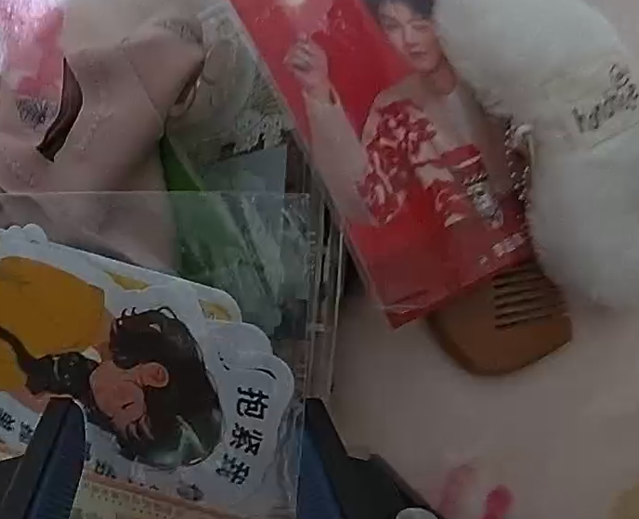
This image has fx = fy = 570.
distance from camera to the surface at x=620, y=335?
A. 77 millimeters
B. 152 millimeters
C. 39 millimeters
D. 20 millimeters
B
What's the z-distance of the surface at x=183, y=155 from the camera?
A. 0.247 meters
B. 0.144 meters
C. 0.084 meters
B
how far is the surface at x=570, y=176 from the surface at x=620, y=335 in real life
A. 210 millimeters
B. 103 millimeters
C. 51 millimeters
C
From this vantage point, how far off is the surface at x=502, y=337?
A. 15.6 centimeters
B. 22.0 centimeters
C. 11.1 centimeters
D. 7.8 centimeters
A
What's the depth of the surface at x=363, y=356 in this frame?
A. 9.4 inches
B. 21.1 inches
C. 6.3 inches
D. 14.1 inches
C
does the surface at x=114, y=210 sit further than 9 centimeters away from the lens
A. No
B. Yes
B
